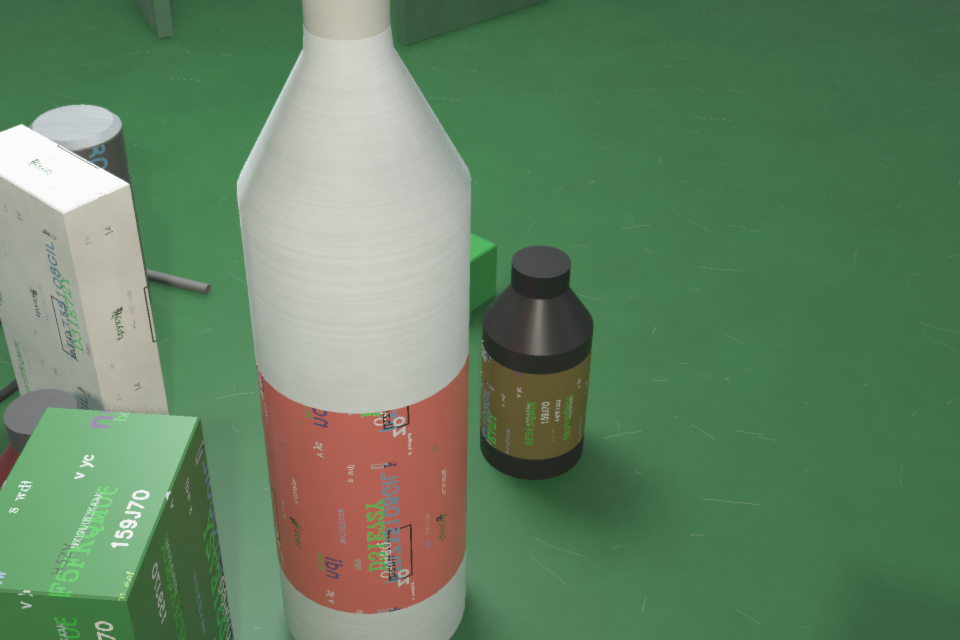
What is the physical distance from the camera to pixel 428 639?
0.571 meters

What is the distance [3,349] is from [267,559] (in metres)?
0.251

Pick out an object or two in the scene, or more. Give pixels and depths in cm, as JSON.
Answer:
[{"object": "box", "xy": [74, 280], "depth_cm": 59.5}]

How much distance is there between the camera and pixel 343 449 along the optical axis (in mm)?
490

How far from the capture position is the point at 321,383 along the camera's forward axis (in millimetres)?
472

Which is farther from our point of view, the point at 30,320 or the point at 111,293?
the point at 30,320

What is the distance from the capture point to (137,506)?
43.1 centimetres

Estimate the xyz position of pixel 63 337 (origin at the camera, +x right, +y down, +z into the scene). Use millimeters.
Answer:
(-212, 9, 634)

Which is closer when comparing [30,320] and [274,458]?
[274,458]

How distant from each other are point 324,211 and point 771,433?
0.369 metres

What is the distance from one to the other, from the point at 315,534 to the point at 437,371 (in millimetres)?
96

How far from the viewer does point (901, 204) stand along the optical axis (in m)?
0.921

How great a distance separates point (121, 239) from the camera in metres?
0.604

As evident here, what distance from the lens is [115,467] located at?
44.6 centimetres

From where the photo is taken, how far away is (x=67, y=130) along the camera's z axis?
0.708m

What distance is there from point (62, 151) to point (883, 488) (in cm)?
46.4

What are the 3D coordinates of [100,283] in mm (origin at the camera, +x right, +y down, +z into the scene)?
(-185, -18, 605)

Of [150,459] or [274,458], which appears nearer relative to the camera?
[150,459]
